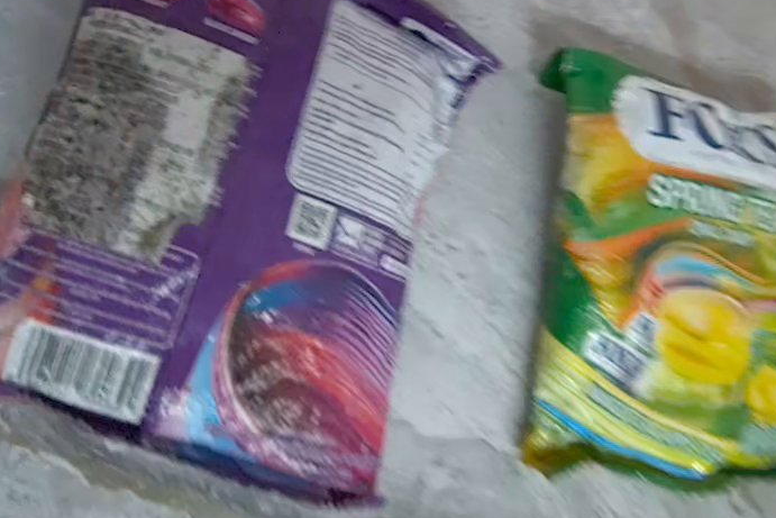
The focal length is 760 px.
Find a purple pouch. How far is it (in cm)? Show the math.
Position in the image: (220, 187)
Edge pixels: (45, 103), (412, 247)
Apparent span = √((412 - 45)² + (247 - 103)²) = 394 px
Real span ≈ 11.0 cm
Depth = focal length × real span / apparent span = 760 × 11.0 / 394 = 21.2 cm
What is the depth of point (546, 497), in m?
0.268
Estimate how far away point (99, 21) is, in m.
0.207
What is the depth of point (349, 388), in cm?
21.9
